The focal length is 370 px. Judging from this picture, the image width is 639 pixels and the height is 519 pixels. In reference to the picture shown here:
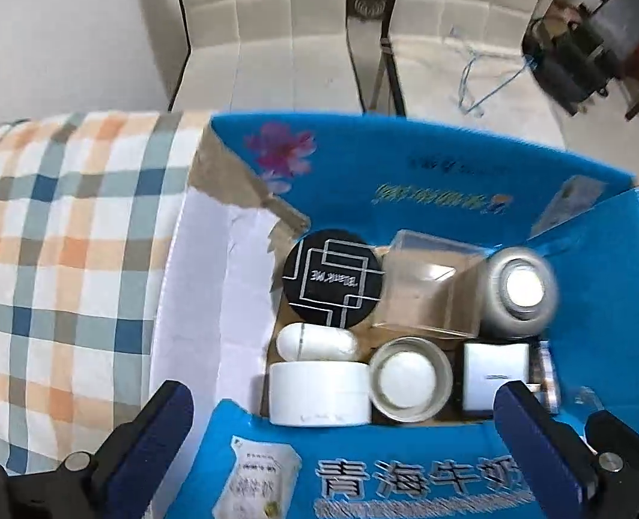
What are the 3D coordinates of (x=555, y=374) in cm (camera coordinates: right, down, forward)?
(20.2, 9.7, 25.8)

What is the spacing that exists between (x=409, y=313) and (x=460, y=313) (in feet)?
0.142

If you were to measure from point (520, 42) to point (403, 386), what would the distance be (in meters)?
1.028

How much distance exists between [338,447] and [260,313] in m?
0.115

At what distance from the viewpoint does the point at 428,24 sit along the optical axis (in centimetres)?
77.9

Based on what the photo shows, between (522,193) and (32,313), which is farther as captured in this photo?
(32,313)

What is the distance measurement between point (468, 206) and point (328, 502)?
0.231m

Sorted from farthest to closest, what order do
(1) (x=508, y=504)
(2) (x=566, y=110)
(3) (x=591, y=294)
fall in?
(2) (x=566, y=110), (3) (x=591, y=294), (1) (x=508, y=504)

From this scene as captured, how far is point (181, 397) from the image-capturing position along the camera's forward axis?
0.329 feet

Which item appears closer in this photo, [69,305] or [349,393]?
[349,393]

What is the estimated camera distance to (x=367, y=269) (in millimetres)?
270

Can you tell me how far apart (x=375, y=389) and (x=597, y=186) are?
238mm

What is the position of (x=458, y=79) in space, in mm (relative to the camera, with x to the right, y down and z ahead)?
(327, -438, 766)

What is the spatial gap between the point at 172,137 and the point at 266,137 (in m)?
0.171

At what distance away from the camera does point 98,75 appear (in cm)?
67.6

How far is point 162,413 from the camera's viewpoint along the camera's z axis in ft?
0.292

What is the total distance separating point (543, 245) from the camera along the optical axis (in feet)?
0.941

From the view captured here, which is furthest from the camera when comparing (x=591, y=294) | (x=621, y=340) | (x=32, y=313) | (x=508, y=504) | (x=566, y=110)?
(x=566, y=110)

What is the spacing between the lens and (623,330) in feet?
0.686

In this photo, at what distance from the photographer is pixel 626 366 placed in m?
0.200

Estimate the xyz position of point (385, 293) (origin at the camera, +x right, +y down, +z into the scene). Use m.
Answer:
(0.053, 0.027, 0.295)

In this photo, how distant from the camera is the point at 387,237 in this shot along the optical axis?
0.303m
